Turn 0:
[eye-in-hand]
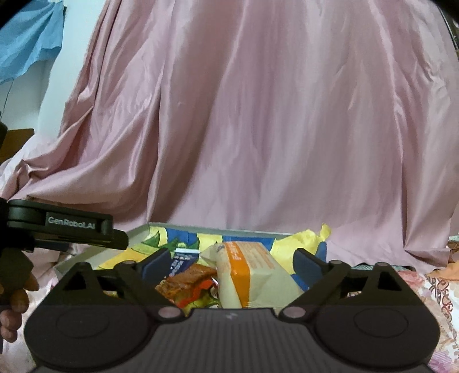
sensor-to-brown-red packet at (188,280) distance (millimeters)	207
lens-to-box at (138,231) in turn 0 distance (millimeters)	406
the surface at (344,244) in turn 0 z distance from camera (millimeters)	423
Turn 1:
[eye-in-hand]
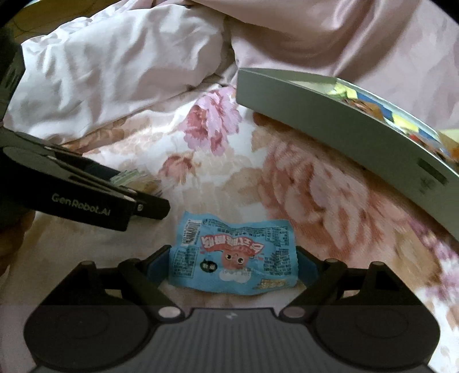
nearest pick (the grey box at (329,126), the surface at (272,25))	grey box at (329,126)
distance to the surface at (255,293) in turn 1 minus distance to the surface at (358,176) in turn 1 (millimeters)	-27
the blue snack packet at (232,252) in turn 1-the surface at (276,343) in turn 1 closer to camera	surface at (276,343) in turn 1
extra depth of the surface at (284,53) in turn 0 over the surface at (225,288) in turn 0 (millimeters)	205
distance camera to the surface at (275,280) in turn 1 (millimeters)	118
